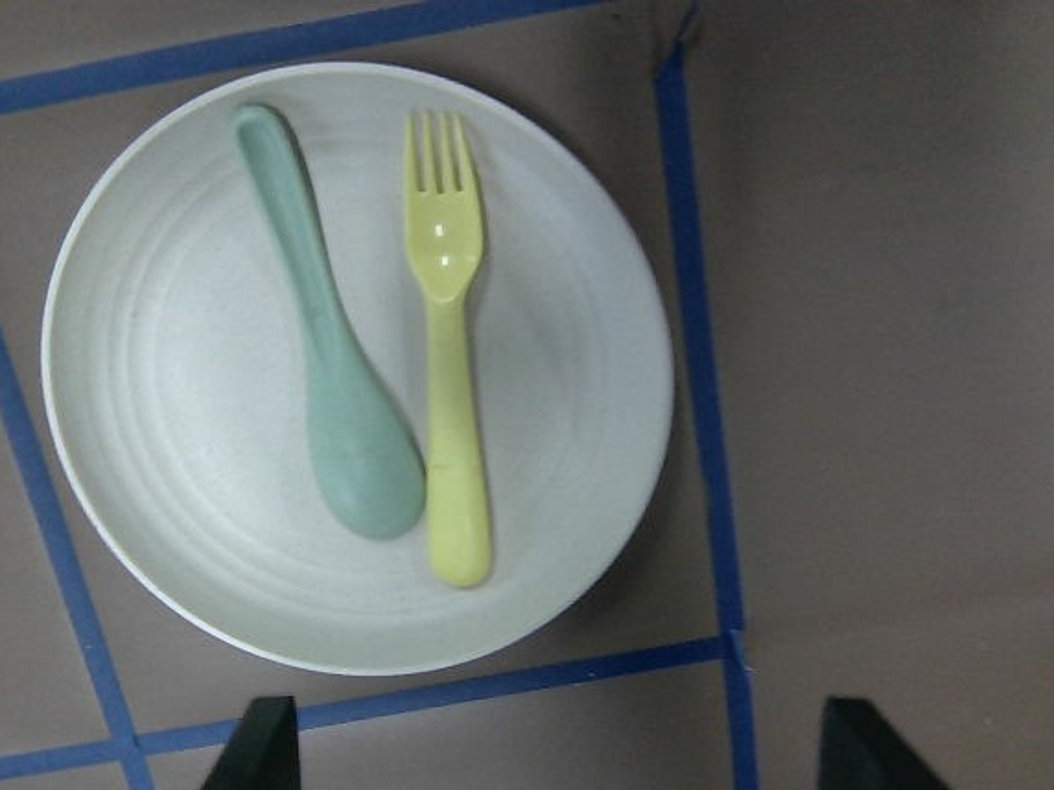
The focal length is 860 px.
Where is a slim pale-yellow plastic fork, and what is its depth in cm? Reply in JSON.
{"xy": [441, 192], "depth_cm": 27.0}
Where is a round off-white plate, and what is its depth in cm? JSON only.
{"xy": [172, 339], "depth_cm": 28.9}
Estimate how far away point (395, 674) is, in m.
0.300
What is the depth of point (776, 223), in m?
0.288
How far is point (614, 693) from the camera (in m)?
0.335
